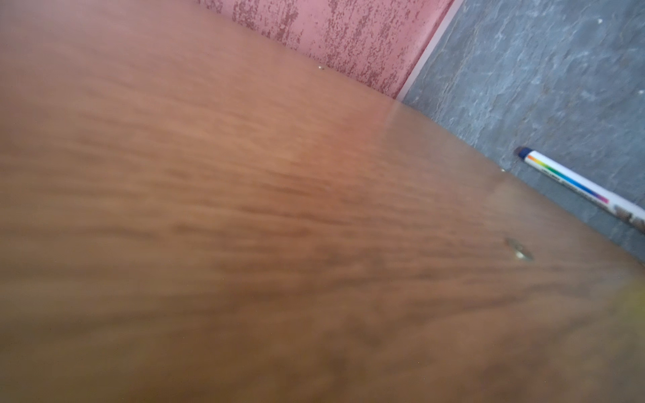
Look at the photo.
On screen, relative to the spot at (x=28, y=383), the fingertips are higher.
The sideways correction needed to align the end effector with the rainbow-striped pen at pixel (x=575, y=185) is 18.8 centimetres right.
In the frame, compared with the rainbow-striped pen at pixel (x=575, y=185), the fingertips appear lower.
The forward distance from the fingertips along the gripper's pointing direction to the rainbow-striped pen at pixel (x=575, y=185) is 9.1 centimetres.
